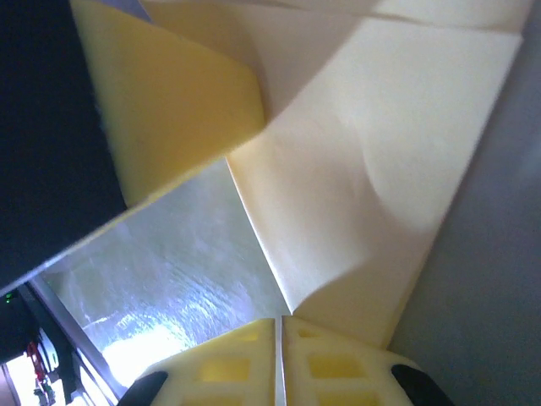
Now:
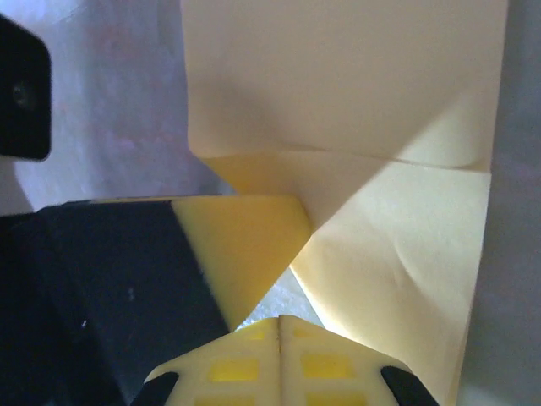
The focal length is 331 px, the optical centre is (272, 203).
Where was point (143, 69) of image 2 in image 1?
out of view
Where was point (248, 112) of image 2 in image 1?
out of view
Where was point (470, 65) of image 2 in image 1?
out of view
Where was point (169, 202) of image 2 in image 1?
moved
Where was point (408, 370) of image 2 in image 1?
on the gripper
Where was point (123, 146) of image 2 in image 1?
hidden
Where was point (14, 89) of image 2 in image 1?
out of view
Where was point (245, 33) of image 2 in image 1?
out of view
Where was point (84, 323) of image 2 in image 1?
out of view
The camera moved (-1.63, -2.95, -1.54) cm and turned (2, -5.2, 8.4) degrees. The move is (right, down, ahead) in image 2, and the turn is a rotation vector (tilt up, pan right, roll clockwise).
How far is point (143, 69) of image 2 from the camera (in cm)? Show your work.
Match in image 1: out of view, so can't triangulate
Depth ≈ 14.8 cm
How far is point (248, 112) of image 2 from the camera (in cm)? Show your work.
Match in image 1: out of view, so can't triangulate
Depth ≈ 11.0 cm
